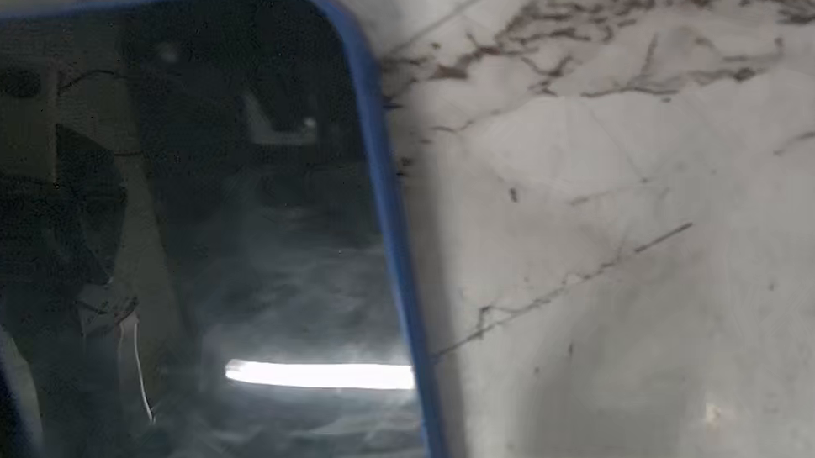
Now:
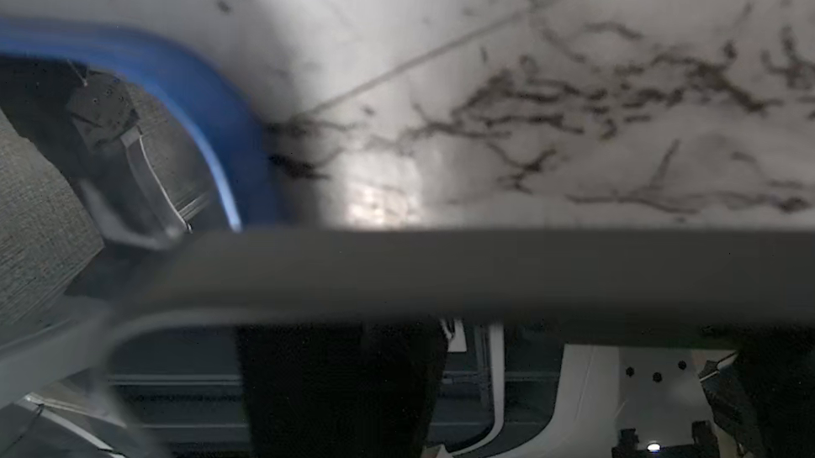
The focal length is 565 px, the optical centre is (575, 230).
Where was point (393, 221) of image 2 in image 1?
[451, 140]
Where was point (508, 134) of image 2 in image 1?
[537, 49]
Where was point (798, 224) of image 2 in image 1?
[750, 93]
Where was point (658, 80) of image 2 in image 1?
out of view
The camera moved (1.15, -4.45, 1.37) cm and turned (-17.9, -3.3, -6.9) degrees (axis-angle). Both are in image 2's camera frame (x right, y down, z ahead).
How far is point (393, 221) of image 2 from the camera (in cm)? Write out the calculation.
In image 1: (451, 140)
Lens distortion: small
Corrected for the turn = (451, 140) rotated by (17.9, 3.3, 6.9) degrees = (497, -69)
Parallax in y = -69 − 221 = -290 px
Pixels from centre = -69 − 230 = -299 px
Depth = (focal length × move down − pixels from centre × move ahead) / parallax = (565 × (-4.45) − (-299) × 1.37) / (-290) = (-2514.25 − (-409.63)) / (-290) = -2104.62 / (-290) = 7.3 cm
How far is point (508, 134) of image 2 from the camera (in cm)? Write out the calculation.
In image 1: (537, 49)
Lens distortion: small, but non-square pixels can throw off triangulation
Estimated depth ≈ 6.6 cm
